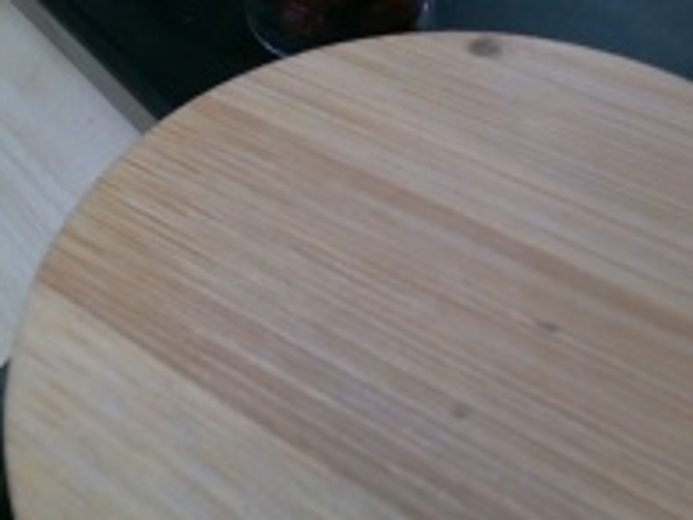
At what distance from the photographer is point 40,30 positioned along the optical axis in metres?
0.276

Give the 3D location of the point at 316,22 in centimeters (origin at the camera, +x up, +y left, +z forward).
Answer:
(7.3, 0.9, 23.8)

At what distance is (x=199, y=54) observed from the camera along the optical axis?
254 millimetres

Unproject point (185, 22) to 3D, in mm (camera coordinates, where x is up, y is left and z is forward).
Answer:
(81, 55, 264)

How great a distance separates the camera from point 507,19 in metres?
0.263

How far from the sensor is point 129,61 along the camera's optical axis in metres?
0.248

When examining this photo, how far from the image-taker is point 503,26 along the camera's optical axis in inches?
10.24

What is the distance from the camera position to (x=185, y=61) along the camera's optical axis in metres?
0.252

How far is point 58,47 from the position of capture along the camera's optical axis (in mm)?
270

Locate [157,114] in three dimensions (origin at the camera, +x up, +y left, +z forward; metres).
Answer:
(0.044, 0.057, 0.233)

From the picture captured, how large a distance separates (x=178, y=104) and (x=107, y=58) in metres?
0.032

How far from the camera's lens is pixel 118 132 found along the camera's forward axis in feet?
0.807

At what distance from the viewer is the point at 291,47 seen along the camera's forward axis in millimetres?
249
